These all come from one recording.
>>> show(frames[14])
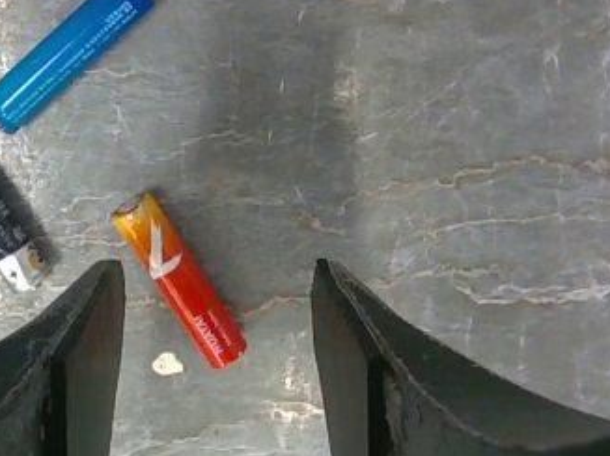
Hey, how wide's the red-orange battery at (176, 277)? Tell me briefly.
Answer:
About 10 mm across.
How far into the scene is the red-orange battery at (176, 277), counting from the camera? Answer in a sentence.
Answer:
That's 162 mm.
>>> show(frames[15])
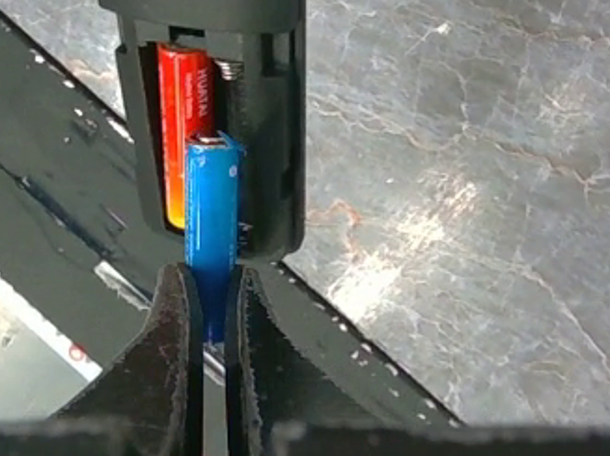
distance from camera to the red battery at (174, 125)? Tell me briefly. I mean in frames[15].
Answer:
Depth: 142 mm.
